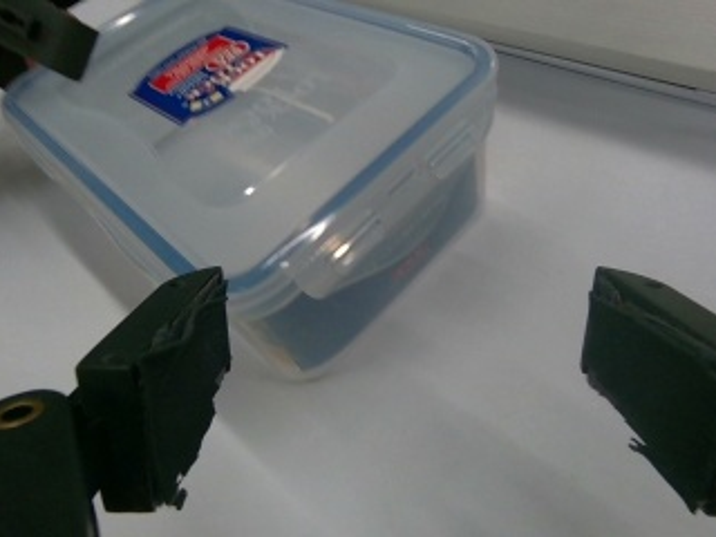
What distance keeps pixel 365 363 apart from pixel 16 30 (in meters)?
0.194

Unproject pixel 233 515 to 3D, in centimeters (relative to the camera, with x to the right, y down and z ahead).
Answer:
(-4.0, 8.0, 15.8)

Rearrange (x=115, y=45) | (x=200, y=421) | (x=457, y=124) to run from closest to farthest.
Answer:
(x=200, y=421), (x=457, y=124), (x=115, y=45)

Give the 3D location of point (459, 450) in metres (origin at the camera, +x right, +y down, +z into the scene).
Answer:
(0.032, 0.058, 0.153)

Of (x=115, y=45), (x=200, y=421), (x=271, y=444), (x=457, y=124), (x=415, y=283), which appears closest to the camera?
(x=200, y=421)

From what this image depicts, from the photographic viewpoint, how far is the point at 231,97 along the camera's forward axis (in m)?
0.168

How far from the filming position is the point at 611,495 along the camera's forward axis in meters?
0.137

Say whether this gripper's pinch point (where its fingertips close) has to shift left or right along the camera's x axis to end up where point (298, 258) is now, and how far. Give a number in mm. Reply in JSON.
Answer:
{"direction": "left", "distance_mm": 26}

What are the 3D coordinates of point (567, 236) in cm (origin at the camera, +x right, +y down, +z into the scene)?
(8.2, -1.3, 18.8)

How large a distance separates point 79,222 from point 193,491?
166mm

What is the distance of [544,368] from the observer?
0.162m

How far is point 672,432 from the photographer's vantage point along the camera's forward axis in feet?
0.239

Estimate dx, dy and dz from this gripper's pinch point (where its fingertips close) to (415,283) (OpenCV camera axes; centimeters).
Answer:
(1.2, -0.1, 8.0)

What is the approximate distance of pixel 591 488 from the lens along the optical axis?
13.9 centimetres

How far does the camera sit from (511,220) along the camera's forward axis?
198 mm

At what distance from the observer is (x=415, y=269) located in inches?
7.54

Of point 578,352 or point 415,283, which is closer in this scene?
point 578,352

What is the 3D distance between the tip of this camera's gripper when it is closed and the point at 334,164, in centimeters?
4.8

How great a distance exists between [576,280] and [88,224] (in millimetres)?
239

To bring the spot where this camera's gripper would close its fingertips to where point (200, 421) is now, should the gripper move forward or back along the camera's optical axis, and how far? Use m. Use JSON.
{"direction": "back", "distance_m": 0.034}

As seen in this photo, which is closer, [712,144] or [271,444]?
[271,444]

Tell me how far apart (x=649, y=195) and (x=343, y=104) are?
0.127 metres

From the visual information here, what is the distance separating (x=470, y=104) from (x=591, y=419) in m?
0.104

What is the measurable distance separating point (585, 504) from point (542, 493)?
0.45 inches

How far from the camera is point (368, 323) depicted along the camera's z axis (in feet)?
0.608

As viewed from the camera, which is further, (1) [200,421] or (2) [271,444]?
(2) [271,444]

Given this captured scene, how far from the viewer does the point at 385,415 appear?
165 millimetres
